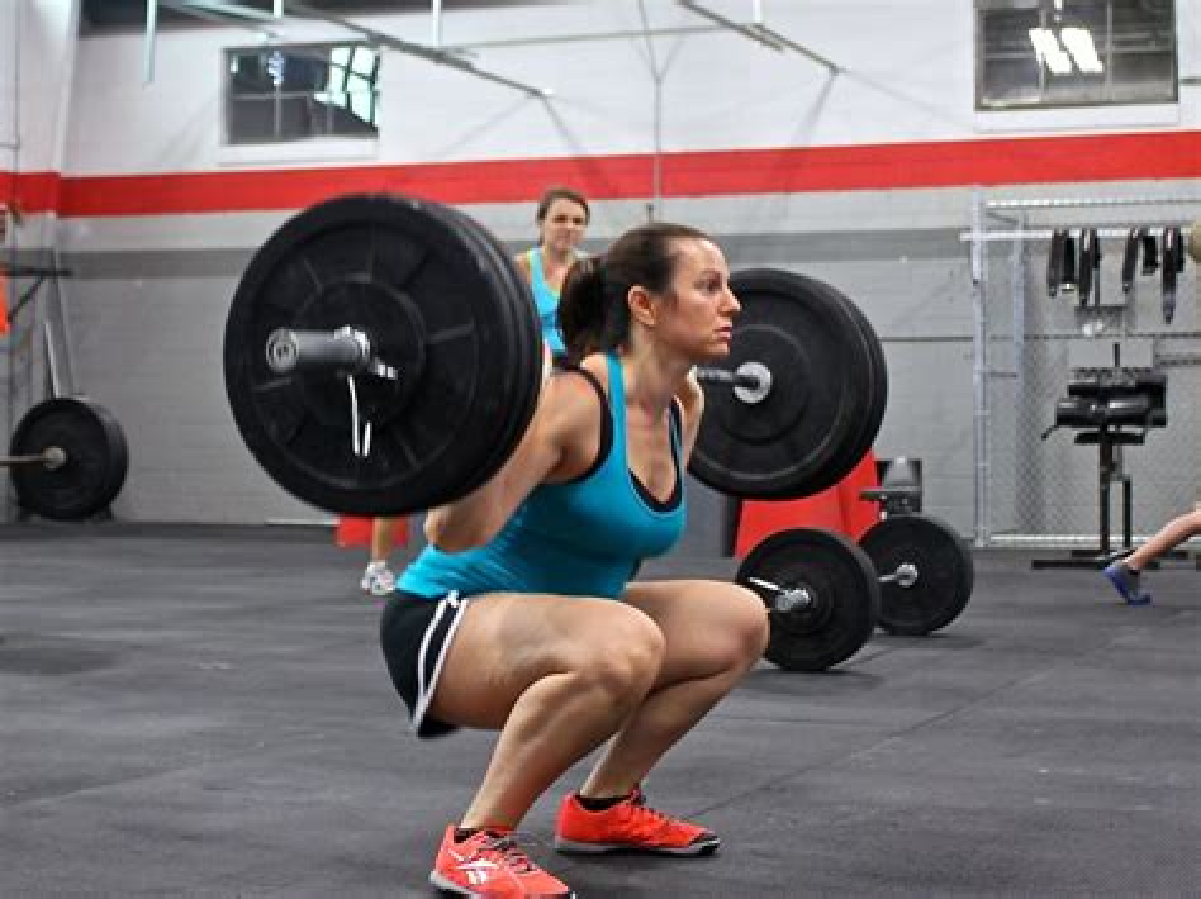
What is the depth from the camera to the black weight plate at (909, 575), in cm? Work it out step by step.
Edge pixels: (916, 514), (916, 636)
Real size parallel to the image plane ≈ 28.8 cm
Apparent size = 636 − 514 = 122 px
Focal length ≈ 1940 px
Depth = focal length × real size ÷ apparent size = 1940 × 28.8 ÷ 122 = 458.0 cm
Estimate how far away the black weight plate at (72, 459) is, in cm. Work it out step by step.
Edge pixels: (0, 462), (128, 462)
Real size parallel to the image plane ≈ 28.1 cm
Apparent size = 128 − 0 = 128 px
Depth = focal length × real size ÷ apparent size = 1940 × 28.1 ÷ 128 = 425.9 cm
